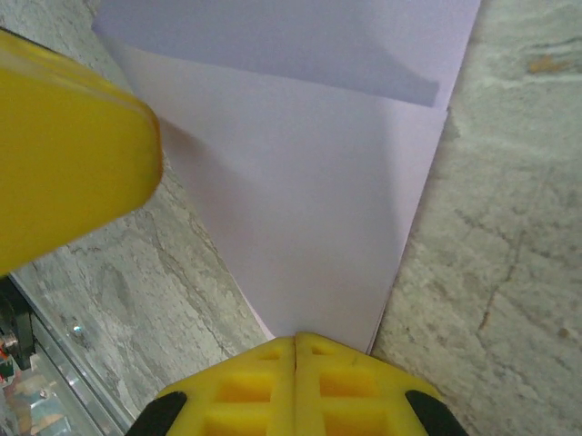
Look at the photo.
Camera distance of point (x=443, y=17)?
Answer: 2.3 inches
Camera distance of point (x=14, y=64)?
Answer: 1.7 inches
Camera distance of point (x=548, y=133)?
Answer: 2.1 inches
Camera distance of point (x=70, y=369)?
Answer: 9.4 inches
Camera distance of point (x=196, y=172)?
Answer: 4.2 inches
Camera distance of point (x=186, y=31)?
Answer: 3.7 inches
